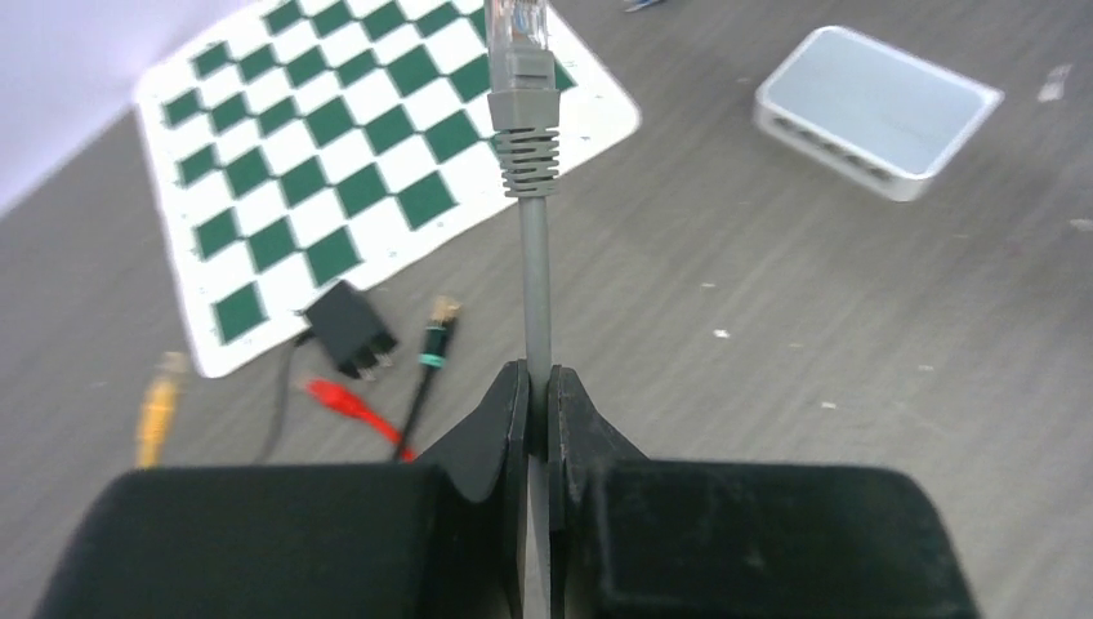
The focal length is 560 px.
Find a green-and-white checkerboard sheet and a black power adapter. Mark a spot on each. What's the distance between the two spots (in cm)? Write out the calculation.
Green-and-white checkerboard sheet: at (316, 112), depth ~ 43.1 cm
Black power adapter: at (351, 332), depth ~ 32.3 cm
Gap across the image ~ 17.9 cm
Depth gap = 43.1 - 32.3 = 10.8 cm
Total distance = sqrt(gap across the image**2 + depth gap**2) = sqrt(17.9**2 + 10.8**2) = 20.9 cm
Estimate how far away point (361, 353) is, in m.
0.321
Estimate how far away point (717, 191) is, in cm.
33.2
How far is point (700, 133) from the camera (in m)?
0.349
